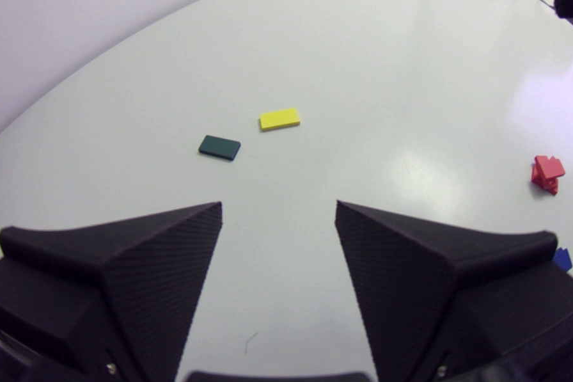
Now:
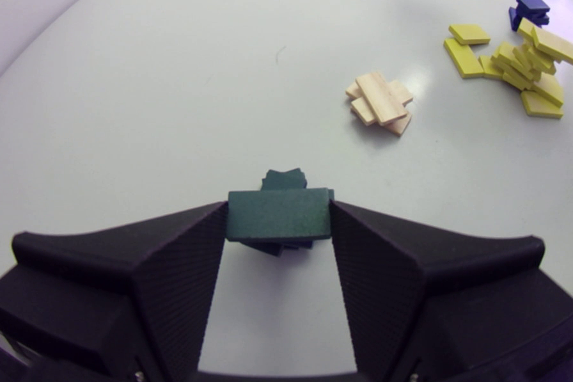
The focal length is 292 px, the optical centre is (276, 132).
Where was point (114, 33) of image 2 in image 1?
[69, 204]
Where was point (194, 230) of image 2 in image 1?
on the gripper
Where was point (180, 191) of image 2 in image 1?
out of view
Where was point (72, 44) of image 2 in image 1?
[30, 185]
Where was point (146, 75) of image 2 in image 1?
hidden
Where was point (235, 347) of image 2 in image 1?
out of view
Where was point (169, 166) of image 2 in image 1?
out of view
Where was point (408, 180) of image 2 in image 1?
out of view
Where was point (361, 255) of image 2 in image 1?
on the gripper
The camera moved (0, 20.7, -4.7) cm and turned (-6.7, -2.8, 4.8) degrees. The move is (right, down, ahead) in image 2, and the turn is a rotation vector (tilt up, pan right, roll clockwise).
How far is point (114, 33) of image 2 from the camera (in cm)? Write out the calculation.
Match in image 1: (69, 204)
Lens distortion: too large to triangulate
Depth: about 33.9 cm
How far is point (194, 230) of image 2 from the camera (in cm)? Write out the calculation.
Match in image 1: it moves with the camera, so can't triangulate
Depth: about 9.1 cm
